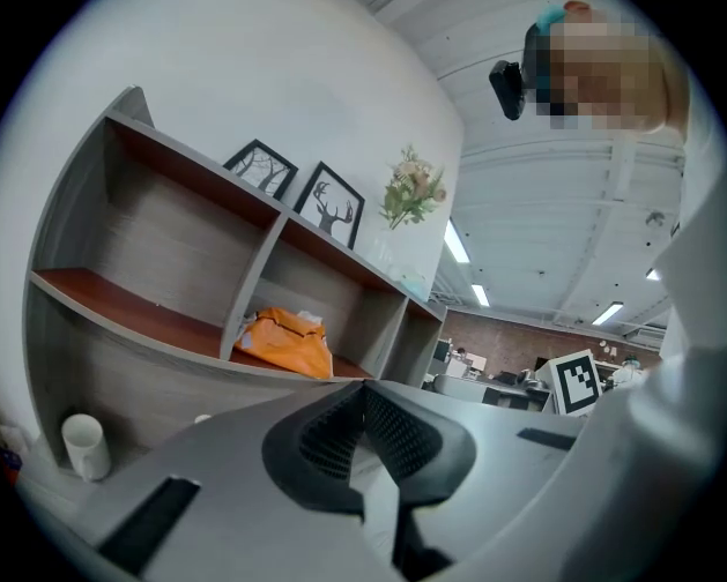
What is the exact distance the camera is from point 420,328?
61.7 centimetres

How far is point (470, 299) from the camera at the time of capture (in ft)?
14.05

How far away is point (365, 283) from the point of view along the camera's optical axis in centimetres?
43.3

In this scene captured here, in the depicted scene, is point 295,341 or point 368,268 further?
point 368,268

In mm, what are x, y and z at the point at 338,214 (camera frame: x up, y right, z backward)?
(175, -58, -376)

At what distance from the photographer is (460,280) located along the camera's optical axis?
3764 mm

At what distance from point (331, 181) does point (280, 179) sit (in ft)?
0.42

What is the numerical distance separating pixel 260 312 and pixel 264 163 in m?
0.28

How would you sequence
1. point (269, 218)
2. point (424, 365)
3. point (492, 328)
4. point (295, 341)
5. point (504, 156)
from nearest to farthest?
1. point (269, 218)
2. point (295, 341)
3. point (424, 365)
4. point (504, 156)
5. point (492, 328)

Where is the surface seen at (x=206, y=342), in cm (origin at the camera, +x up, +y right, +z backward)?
(-7.3, -22.5, -19.5)

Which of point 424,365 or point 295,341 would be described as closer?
point 295,341

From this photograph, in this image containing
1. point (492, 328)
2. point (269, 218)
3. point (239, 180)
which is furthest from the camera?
point (492, 328)

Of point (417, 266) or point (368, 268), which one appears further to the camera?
point (417, 266)

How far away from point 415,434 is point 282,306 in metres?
0.34

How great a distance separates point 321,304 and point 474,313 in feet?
17.13

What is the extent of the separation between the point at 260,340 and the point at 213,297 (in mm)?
129

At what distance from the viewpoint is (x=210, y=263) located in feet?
0.81

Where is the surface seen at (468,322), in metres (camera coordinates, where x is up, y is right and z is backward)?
(-0.931, 3.068, -4.594)

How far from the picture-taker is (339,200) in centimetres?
38.3

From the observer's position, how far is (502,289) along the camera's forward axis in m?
3.43

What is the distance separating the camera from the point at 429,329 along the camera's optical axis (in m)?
0.59

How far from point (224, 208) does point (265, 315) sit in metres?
0.20

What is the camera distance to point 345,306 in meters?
0.45
